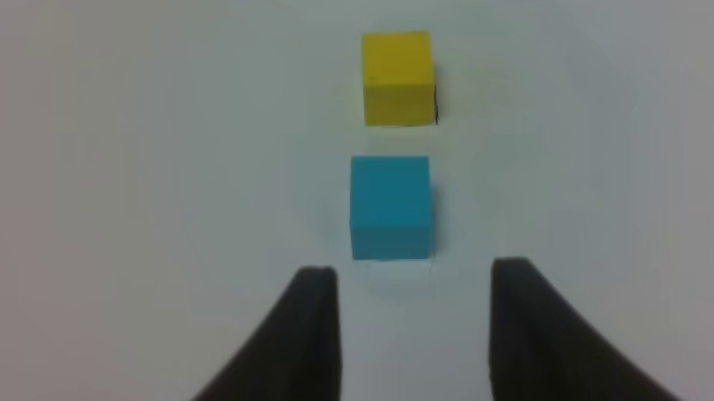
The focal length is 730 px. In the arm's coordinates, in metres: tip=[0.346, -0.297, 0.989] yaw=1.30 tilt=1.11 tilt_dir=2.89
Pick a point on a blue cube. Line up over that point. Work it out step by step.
Blue cube: at (389, 204)
Spot straight below the gripper: below the picture
Gap right in the picture ≈ -0.001 m
Gap up in the picture ≈ 0.148 m
Picture right, in the arm's axes = (cos(yaw), sin(yaw)) = (cos(1.30), sin(1.30)) = (0.267, 0.964)
Picture up, in the arm's axes = (-sin(yaw), cos(yaw)) = (-0.964, 0.267)
Move = gap right * picture right + gap up * picture up = -0.001 * (0.267, 0.964) + 0.148 * (-0.964, 0.267) = (-0.143, 0.039) m
Goal = tip + move = (0.346, -0.297) + (-0.143, 0.039) = (0.203, -0.258) m
Length of the move = sqrt((-0.143)^2 + 0.039^2) = 0.148 m
Lined up before moving (within 0.02 m)? 0.148 >= 0.02, so no
